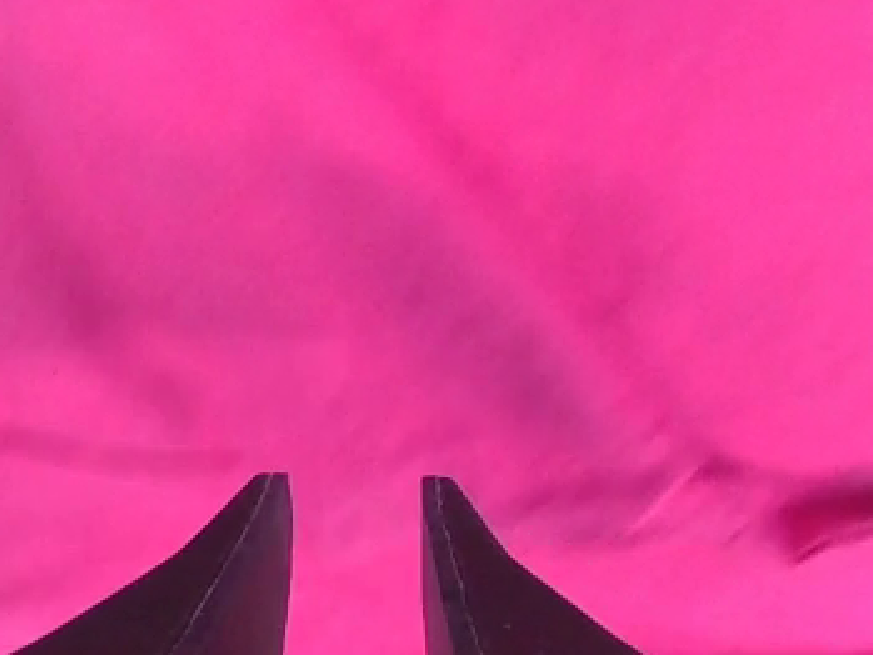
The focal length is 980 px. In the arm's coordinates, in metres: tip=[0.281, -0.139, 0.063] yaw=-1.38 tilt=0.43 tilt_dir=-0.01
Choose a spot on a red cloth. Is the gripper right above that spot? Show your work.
Red cloth: at (664, 153)
Going straight down, the gripper lands at: (339, 363)
Gap right in the picture: about 0.061 m
Gap up in the picture: about 0.040 m
Picture right, in the arm's axes = (cos(yaw), sin(yaw)) = (cos(-1.38), sin(-1.38)) = (0.190, -0.982)
Picture up, in the arm's axes = (-sin(yaw), cos(yaw)) = (0.982, 0.190)
Move = gap right * picture right + gap up * picture up = 0.061 * (0.190, -0.982) + 0.040 * (0.982, 0.190) = (0.051, -0.052) m
Goal = tip + move = (0.281, -0.139) + (0.051, -0.052) = (0.332, -0.191) m
Distance to move = sqrt(0.051^2 + (-0.052)^2) = 0.073 m
Lined up (within 0.02 m)? 0.073 >= 0.02, so no
